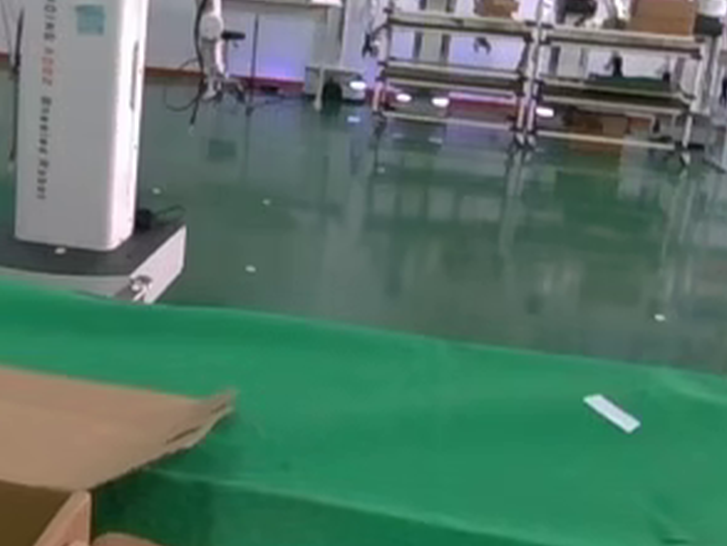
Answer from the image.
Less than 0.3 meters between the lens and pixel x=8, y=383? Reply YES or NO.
NO
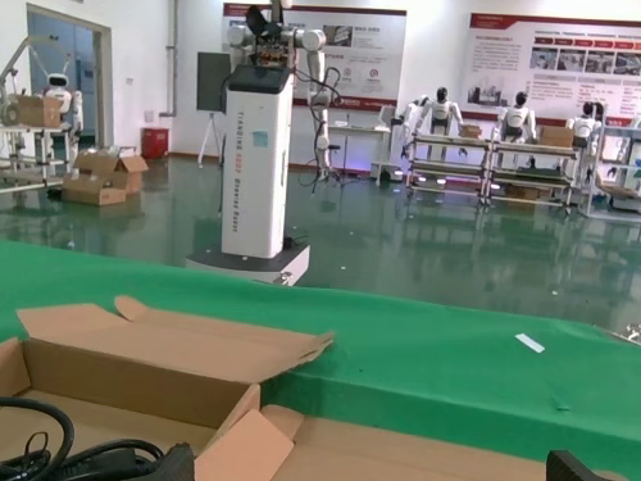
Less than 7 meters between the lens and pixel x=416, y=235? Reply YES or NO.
YES
